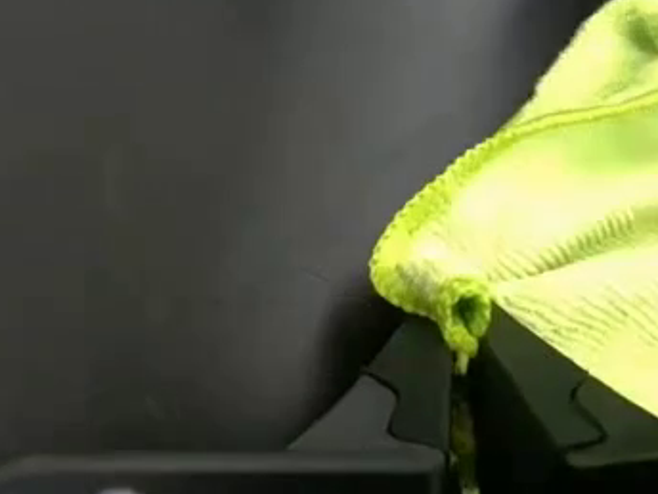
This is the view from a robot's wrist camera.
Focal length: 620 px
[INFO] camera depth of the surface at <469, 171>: 0.132 metres.
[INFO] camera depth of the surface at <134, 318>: 0.129 metres.
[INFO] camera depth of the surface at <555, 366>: 0.075 metres.
